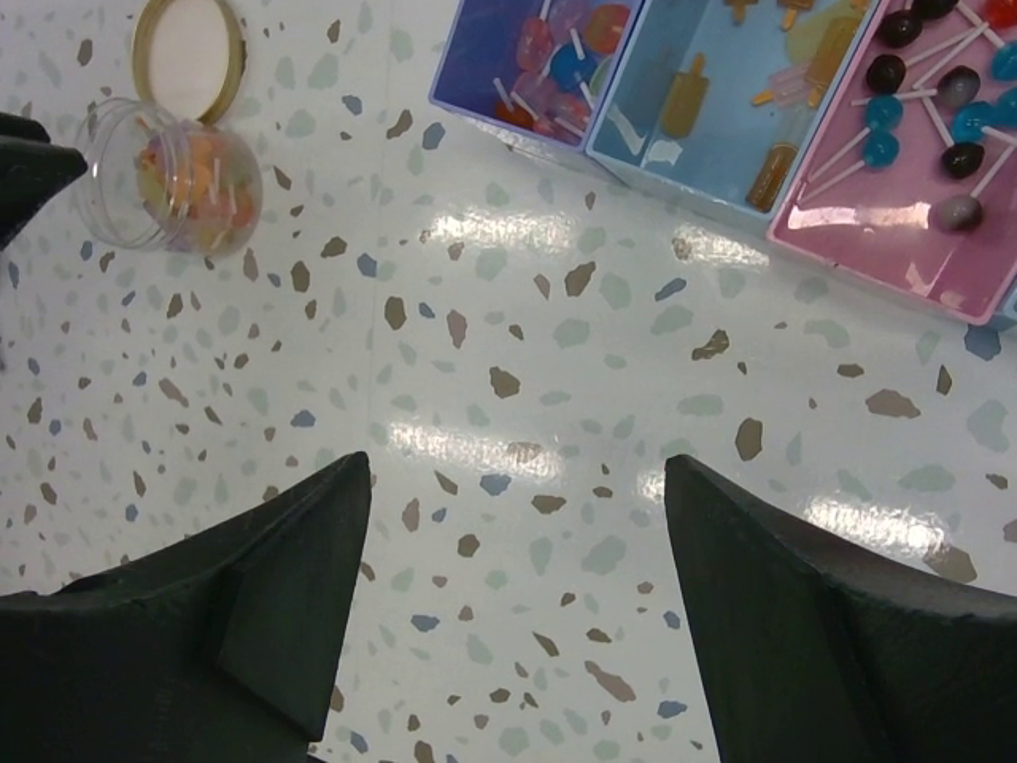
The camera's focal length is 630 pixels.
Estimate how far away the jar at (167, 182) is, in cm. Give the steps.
Actual span ~ 7.0 cm
Edge pixels: (162, 246), (173, 118)
Span in pixels = sqrt((173 - 162)**2 + (246 - 118)**2) = 128 px
Distance from the camera = focal length * actual span / span in pixels = 630 * 7.0 / 128 = 34.5 cm
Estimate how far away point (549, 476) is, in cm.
33.6
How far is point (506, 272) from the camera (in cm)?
33.2
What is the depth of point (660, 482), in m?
0.314
